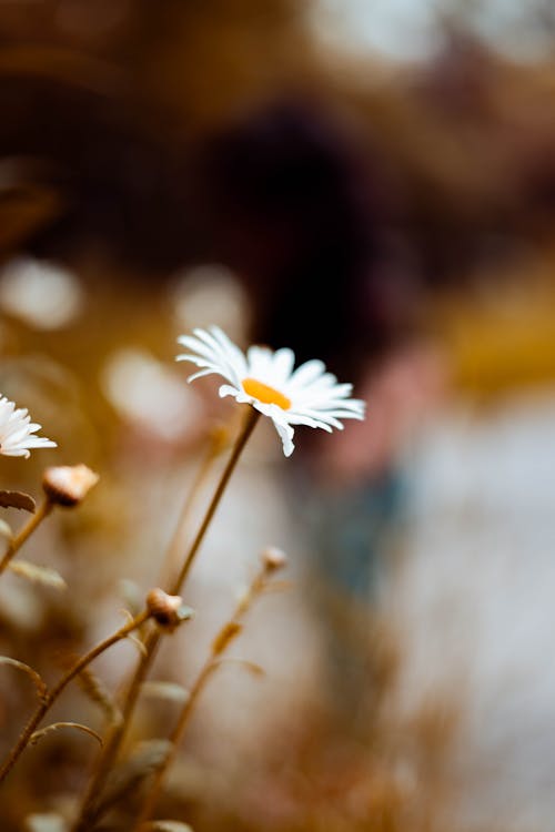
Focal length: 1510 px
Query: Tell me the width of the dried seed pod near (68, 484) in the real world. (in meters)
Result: approximately 0.011 meters
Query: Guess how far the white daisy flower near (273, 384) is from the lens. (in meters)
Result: approximately 0.355 meters
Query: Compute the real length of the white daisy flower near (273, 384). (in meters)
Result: approximately 0.047 meters
